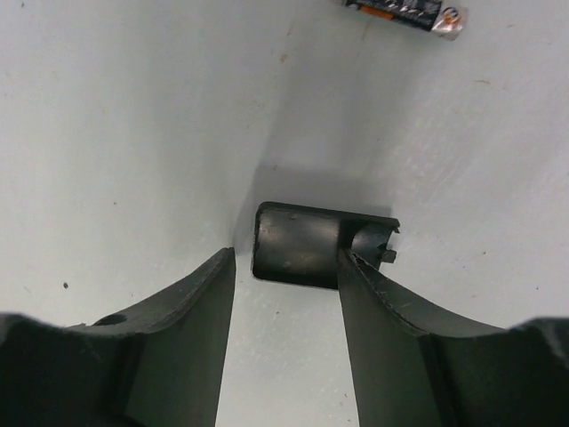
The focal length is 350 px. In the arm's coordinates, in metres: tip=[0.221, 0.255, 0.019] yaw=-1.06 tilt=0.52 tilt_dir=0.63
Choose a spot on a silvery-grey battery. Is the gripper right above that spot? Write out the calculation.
Silvery-grey battery: at (441, 18)
Where the gripper would land: (285, 253)
Gap right in the image ≈ 0.050 m
Gap up in the image ≈ 0.088 m
Image right, in the arm's axes = (cos(yaw), sin(yaw)) = (cos(-1.06), sin(-1.06)) = (0.489, -0.872)
Image up, in the arm's axes = (-sin(yaw), cos(yaw)) = (0.872, 0.489)
Move = gap right · image right + gap up · image up = 0.050 · (0.489, -0.872) + 0.088 · (0.872, 0.489) = (0.101, -0.001) m
Goal = tip + move = (0.221, 0.255) + (0.101, -0.001) = (0.322, 0.254) m
Distance to move = √(0.101² + (-0.001)²) = 0.101 m
Lined up (within 0.02 m)? 0.101 ≥ 0.02, so no
